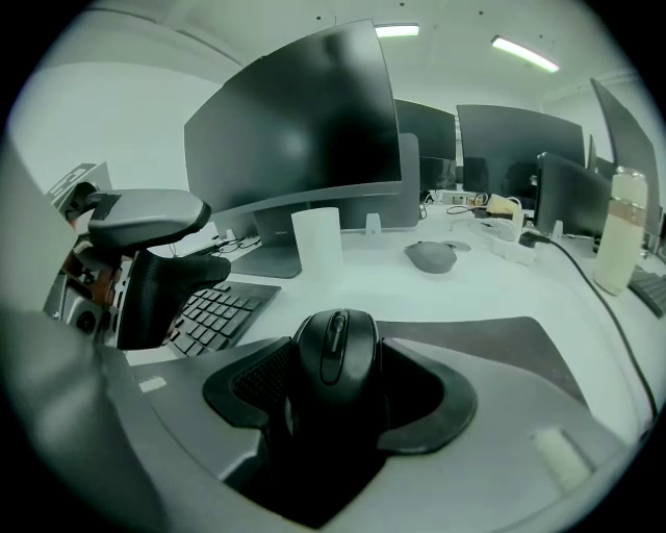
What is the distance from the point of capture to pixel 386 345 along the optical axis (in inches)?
3.73

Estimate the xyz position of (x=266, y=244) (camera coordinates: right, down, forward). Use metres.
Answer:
(-0.181, -0.053, 0.398)

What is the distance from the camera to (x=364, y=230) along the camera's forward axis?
443 millimetres

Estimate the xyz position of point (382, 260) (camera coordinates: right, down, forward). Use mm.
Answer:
(84, -5, 267)

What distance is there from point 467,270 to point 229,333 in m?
0.323

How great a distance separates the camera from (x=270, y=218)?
35.4 cm

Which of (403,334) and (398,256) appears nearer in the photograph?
(403,334)

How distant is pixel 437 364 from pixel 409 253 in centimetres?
23.1

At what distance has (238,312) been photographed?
0.516 feet

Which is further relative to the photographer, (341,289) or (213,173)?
(213,173)

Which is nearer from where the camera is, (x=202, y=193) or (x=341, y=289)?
(x=341, y=289)

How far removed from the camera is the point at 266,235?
385mm

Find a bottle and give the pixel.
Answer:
(623, 229)

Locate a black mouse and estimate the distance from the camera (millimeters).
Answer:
(335, 354), 94 millimeters

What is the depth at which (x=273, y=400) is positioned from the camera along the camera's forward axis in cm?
7.6

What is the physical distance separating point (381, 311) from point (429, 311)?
51 millimetres

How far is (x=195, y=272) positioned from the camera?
0.101 meters

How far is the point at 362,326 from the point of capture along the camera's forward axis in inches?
4.19

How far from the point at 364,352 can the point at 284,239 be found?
0.332 metres
